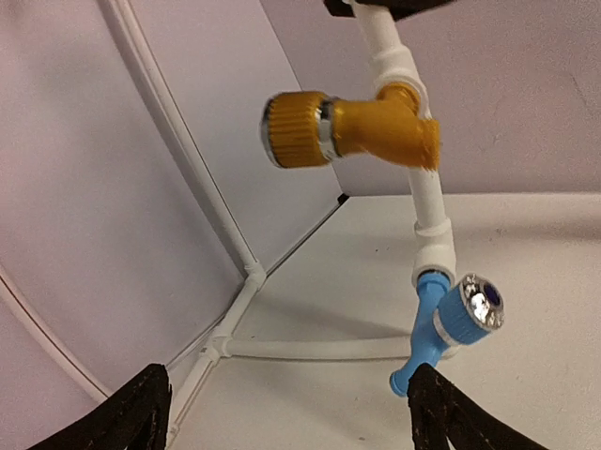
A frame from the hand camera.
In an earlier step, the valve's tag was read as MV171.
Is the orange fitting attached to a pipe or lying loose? The orange fitting is attached to a pipe.
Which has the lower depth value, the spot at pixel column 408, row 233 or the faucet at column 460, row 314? faucet at column 460, row 314
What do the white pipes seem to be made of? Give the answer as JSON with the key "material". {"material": "plastic"}
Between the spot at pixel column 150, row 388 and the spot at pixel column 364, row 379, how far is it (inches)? 13.4
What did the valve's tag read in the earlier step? The valve's tag read MV171.
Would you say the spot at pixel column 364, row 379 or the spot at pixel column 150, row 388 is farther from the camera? spot at pixel column 364, row 379
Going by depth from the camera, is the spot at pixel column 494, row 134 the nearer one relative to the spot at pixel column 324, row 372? No.
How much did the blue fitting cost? Can't tell from the photo.
